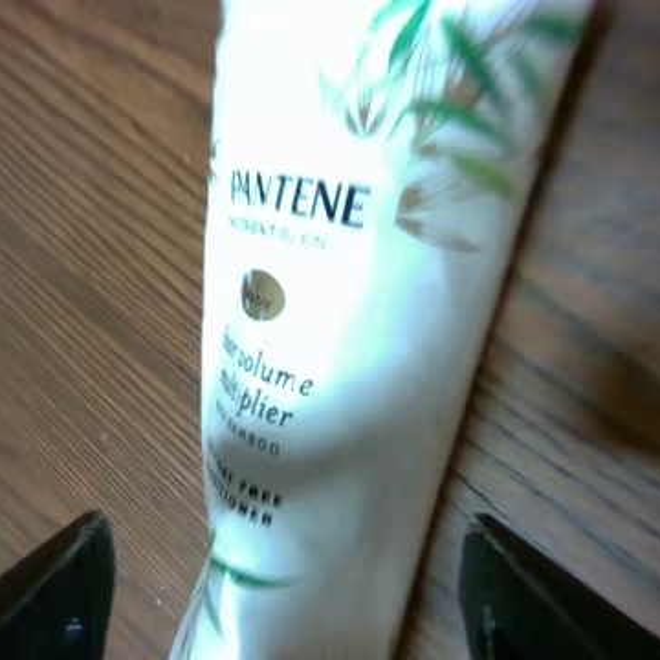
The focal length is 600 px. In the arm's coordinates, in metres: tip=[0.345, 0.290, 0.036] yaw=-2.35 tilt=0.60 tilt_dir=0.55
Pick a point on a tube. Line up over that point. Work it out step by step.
Tube: at (385, 94)
Going straight down, the gripper lands at: (322, 508)
Gap right in the picture: about 0.007 m
Gap up in the picture: about 0.068 m
Picture right, in the arm's axes = (cos(yaw), sin(yaw)) = (cos(-2.35), sin(-2.35)) = (-0.703, -0.711)
Picture up, in the arm's axes = (-sin(yaw), cos(yaw)) = (0.711, -0.703)
Move = gap right * picture right + gap up * picture up = 0.007 * (-0.703, -0.711) + 0.068 * (0.711, -0.703) = (0.043, -0.053) m
New position = tip + move = (0.345, 0.290) + (0.043, -0.053) = (0.388, 0.237) m
Distance to move = sqrt(0.043^2 + (-0.053)^2) = 0.068 m
Lined up already (within 0.02 m)? 0.068 >= 0.02, so no
